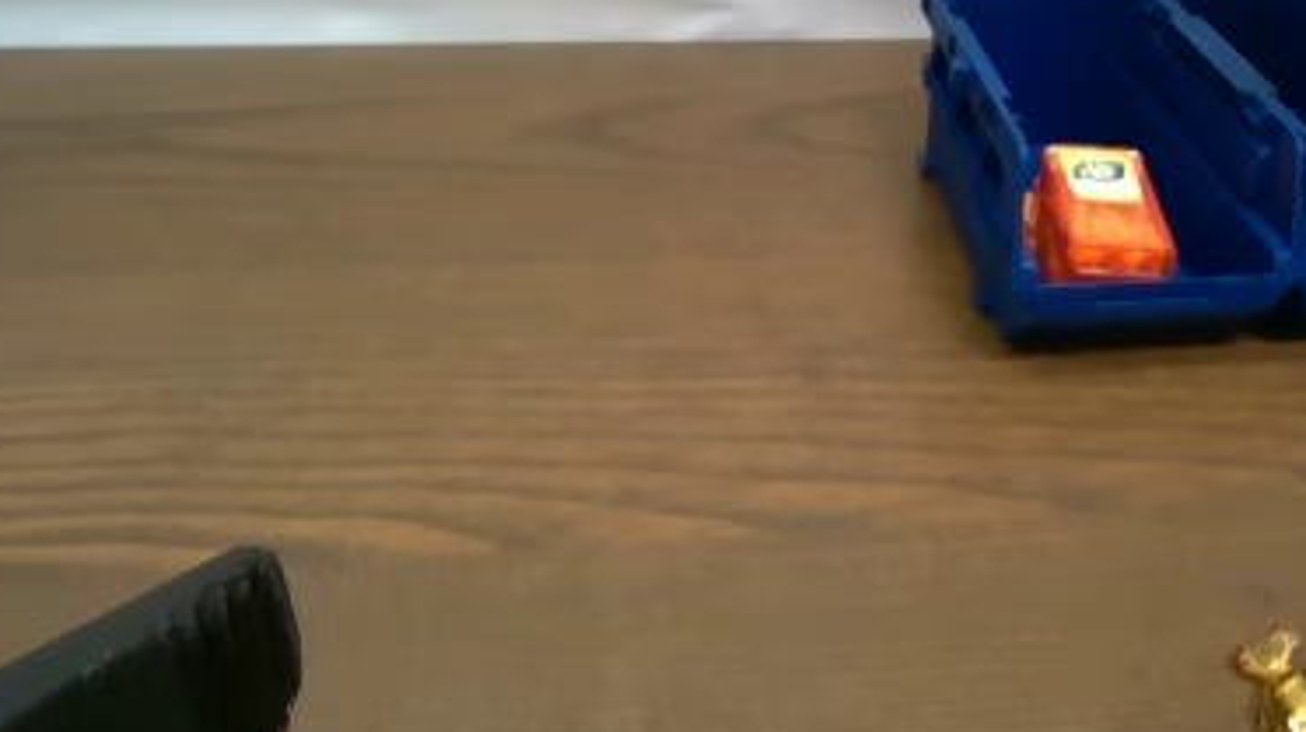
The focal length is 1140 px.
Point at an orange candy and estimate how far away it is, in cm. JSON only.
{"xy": [1097, 225], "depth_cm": 39.0}
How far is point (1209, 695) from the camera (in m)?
0.290
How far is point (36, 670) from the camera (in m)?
0.075
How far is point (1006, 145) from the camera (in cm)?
38.4
